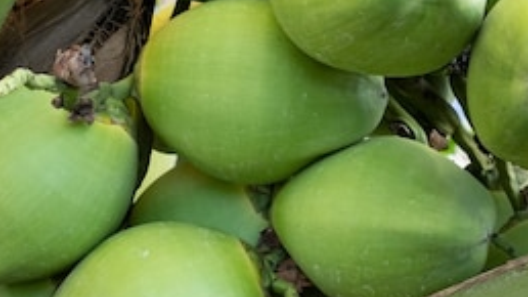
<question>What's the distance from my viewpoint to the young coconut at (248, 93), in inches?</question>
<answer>72.8 inches.</answer>
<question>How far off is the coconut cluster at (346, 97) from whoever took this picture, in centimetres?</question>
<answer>188.0 centimetres.</answer>
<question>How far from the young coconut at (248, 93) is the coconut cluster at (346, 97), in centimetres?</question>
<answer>9.0 centimetres.</answer>
